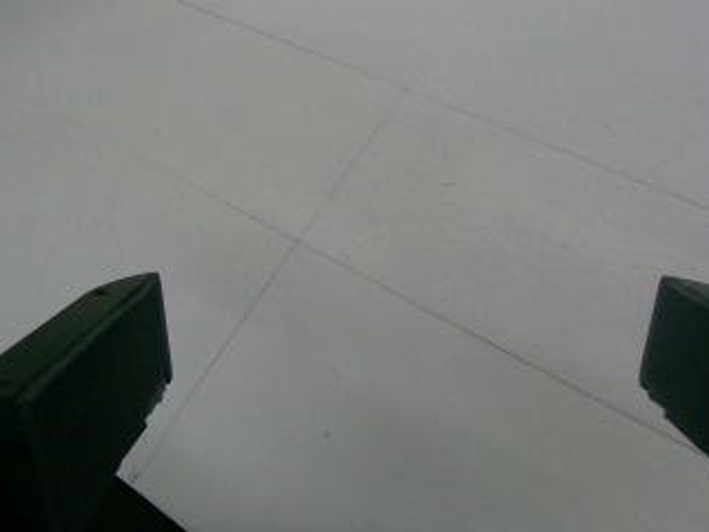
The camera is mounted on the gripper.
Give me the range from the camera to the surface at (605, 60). 22.6 centimeters
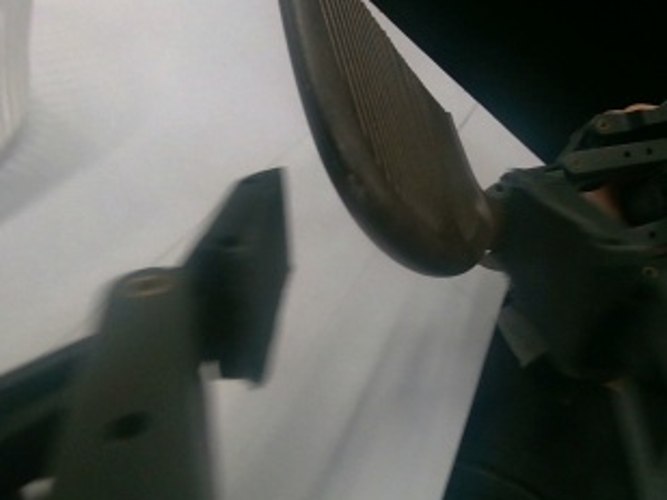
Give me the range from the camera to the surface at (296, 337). 26.3 centimeters
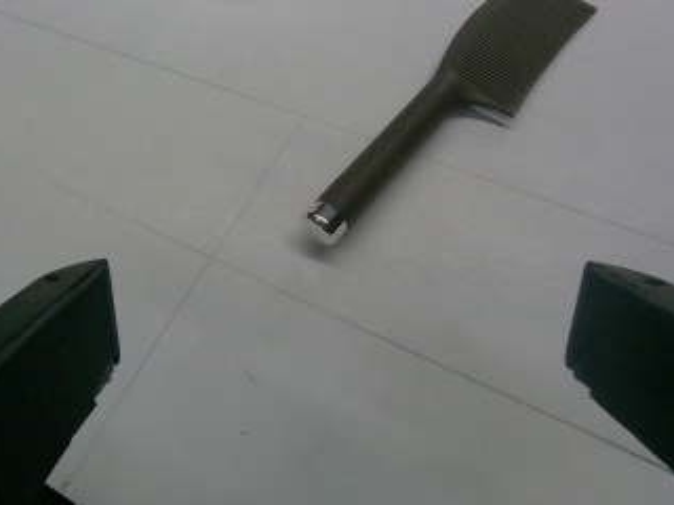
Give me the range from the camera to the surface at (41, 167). 22.9 centimeters
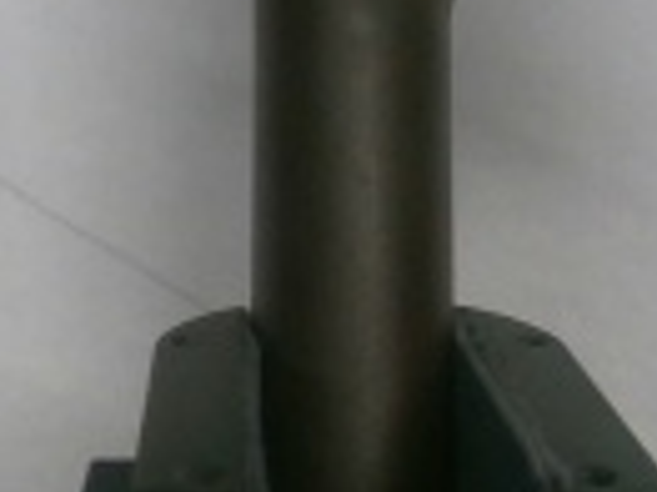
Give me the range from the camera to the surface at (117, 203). 15.0 centimeters
